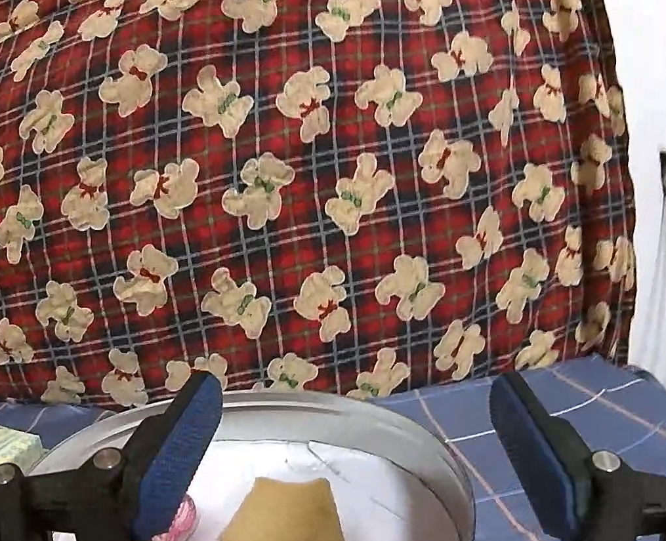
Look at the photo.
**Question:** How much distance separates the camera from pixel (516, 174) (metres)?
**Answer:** 0.44 m

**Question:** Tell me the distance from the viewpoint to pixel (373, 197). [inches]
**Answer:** 17 in

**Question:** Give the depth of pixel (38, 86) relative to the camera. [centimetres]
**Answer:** 33 cm

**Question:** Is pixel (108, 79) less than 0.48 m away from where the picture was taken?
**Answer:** yep

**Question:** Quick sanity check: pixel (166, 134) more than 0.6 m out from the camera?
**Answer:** nope

